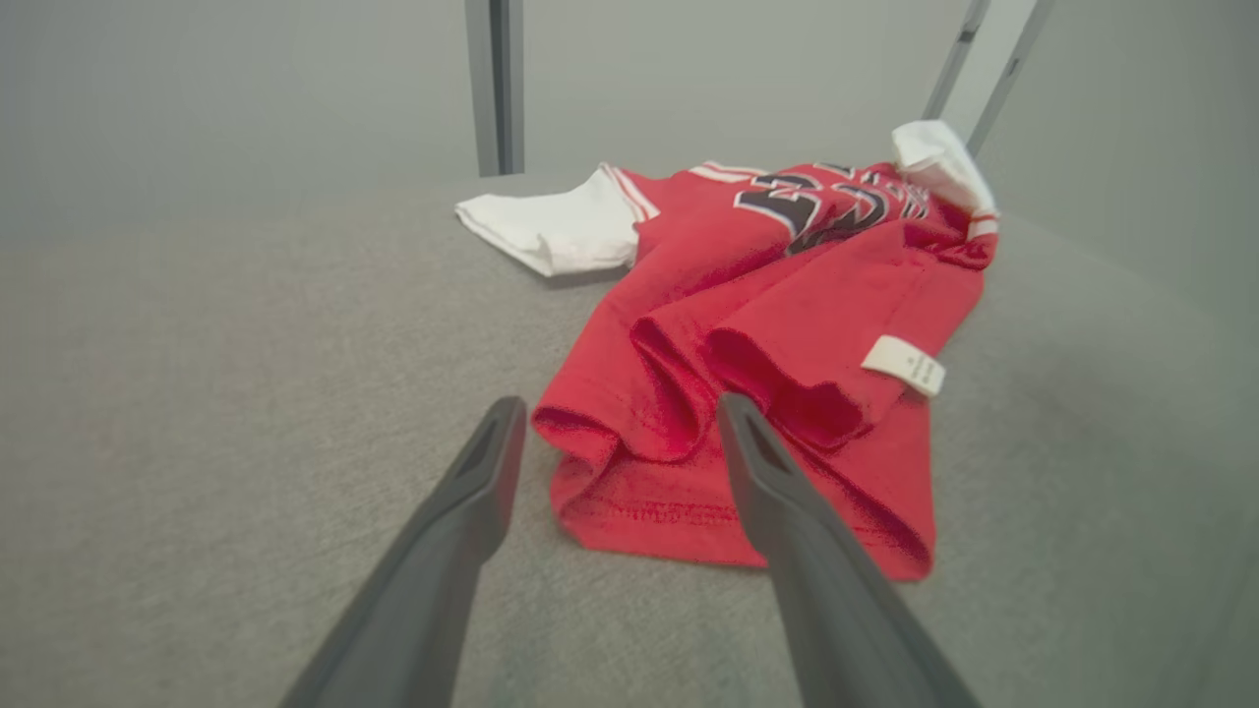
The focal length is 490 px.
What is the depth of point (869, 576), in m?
0.063
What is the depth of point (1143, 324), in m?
0.312
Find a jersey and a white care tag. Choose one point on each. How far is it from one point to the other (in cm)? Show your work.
Jersey: at (807, 259), depth: about 24.2 cm
White care tag: at (893, 357), depth: about 19.8 cm
Difference in the image plane: about 5.1 cm
Depth difference = 24.2 - 19.8 = 4.4 cm
Total distance = sqrt(difference in the image plane^2 + depth difference^2) = sqrt(5.1^2 + 4.4^2) = 6.7 cm
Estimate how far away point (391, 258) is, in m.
0.251
